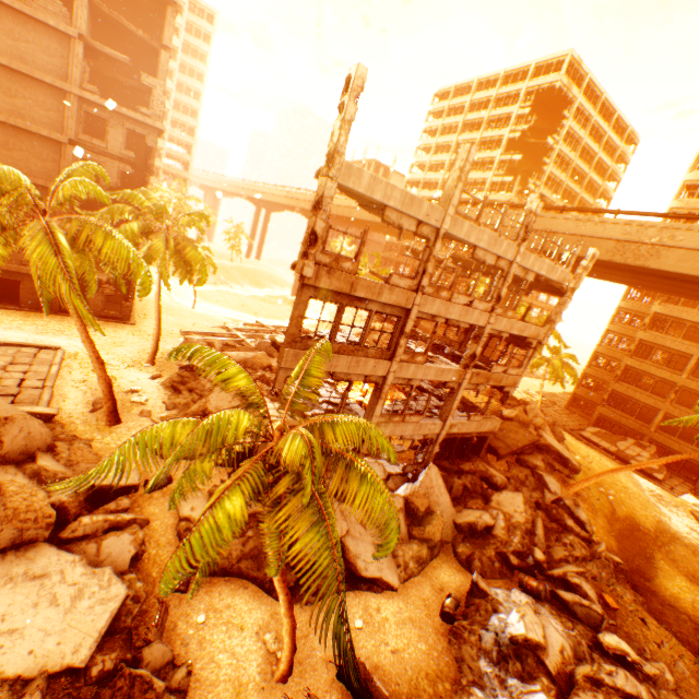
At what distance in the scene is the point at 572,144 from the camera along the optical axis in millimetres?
50594

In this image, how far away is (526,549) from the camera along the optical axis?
1544cm

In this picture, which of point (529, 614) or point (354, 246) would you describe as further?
point (354, 246)

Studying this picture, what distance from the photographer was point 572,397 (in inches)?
1831

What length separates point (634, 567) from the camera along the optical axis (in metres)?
21.8

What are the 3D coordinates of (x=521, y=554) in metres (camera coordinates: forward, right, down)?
(15.39, 7.58, 9.02)

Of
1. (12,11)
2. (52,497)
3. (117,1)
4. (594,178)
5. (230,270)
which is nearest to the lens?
(52,497)

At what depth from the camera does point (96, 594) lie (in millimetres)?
9266

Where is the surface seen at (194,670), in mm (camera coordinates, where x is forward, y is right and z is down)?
(9203, -4070, 8441)

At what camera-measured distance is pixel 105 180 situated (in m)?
15.9

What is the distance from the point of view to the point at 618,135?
2317 inches

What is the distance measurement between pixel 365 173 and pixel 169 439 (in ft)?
30.5

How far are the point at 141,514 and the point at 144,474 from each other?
2081 mm

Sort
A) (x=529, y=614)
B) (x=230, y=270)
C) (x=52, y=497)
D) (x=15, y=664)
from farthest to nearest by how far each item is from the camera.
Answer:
(x=230, y=270) → (x=529, y=614) → (x=52, y=497) → (x=15, y=664)

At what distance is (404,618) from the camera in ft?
38.3

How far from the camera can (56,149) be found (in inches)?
930

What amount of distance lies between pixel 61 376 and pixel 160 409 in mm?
5961

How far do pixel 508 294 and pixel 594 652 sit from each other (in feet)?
107

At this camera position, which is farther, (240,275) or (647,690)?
(240,275)

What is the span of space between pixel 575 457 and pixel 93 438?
33053 mm

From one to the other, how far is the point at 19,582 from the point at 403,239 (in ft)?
217

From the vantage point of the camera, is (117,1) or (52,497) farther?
(117,1)

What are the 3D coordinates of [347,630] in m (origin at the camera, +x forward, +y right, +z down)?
(5.86, -0.03, 4.71)
